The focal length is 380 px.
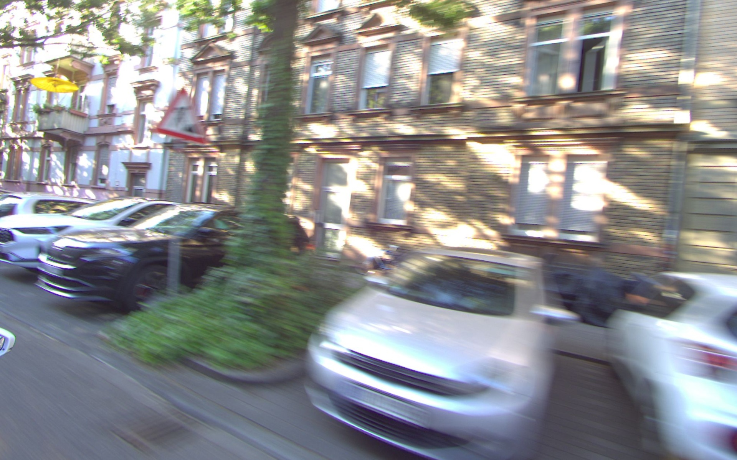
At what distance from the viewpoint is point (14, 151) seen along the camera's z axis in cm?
2526

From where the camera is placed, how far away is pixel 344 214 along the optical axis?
12.7 meters

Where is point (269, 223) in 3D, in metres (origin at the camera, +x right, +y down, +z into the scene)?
(-1.25, -0.20, 4.71)

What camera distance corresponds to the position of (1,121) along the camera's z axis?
26.8 metres

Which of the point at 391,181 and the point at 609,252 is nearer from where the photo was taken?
the point at 609,252

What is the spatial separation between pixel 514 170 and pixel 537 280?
665 cm

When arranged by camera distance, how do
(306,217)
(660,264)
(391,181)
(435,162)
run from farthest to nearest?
(306,217) → (391,181) → (435,162) → (660,264)

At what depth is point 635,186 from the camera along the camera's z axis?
8616 mm

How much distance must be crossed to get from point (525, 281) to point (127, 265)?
15.5ft

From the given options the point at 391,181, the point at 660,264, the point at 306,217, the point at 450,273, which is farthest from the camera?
the point at 306,217

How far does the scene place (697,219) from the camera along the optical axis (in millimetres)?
8057

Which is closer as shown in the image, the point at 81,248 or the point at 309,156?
the point at 81,248

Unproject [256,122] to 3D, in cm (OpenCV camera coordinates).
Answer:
(-141, -141, 470)

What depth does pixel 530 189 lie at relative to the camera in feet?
32.4

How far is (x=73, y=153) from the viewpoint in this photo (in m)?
21.9

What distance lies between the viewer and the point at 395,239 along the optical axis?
1160 centimetres

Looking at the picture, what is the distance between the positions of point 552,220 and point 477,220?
184 centimetres

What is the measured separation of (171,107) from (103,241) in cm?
191

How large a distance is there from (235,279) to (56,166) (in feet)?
81.7

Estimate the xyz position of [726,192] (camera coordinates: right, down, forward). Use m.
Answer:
(7.42, -0.96, 7.89)

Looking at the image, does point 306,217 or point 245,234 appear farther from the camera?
point 306,217

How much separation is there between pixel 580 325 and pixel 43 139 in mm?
27376

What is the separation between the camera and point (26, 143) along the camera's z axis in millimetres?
24288
